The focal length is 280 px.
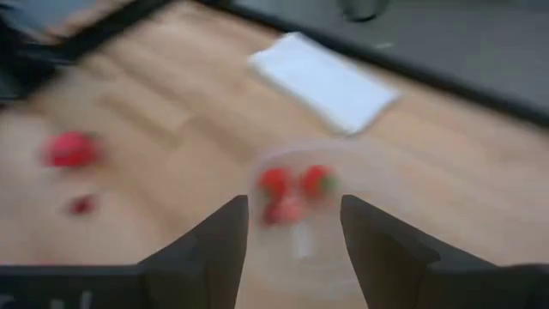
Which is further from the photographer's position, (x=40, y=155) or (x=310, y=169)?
(x=40, y=155)

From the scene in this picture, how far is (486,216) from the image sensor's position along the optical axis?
31.7cm

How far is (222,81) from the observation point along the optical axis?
48.1cm

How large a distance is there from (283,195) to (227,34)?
15.25 inches

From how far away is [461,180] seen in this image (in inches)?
13.55

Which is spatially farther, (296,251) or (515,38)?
(515,38)

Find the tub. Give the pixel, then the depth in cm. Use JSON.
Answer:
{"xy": [300, 206], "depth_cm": 33.7}

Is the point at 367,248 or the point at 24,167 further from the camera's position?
the point at 24,167

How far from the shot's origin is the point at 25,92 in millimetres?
496

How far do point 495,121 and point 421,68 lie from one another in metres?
0.129

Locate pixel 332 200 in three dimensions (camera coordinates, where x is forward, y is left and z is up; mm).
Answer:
(343, -74, -56)

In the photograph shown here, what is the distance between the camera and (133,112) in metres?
0.456

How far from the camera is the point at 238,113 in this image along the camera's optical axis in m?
0.436

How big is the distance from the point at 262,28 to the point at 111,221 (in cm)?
44.0

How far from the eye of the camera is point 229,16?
0.593 m

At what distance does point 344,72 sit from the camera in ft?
1.496

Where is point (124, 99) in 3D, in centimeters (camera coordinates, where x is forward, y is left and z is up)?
(47.5, 25.3, 9.5)

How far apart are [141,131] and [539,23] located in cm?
70.9
